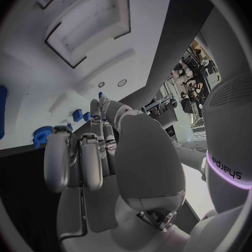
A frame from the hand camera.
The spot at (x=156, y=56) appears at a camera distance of 5.7 inches.
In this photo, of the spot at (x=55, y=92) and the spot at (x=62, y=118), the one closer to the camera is the spot at (x=55, y=92).
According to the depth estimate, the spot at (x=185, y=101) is 90.8 inches from the camera.
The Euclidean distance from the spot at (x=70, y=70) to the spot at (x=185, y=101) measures 127.9 inches.
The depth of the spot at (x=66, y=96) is 4.2 inches.
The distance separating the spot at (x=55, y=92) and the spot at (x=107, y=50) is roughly 3.7 inches.
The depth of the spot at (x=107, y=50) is 3.3 inches.
